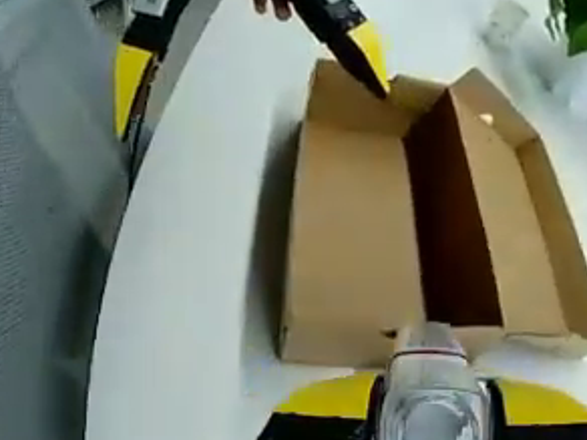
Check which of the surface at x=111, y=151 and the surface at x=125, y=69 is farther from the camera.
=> The surface at x=111, y=151.
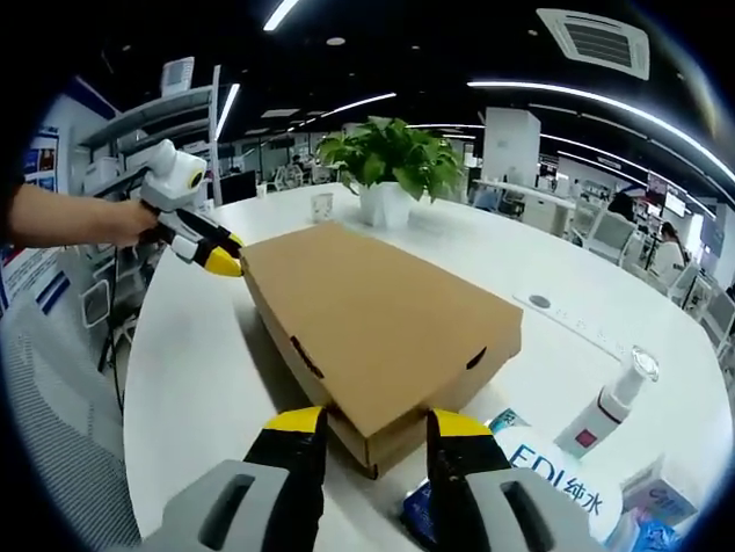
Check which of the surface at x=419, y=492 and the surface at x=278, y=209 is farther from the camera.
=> The surface at x=278, y=209.
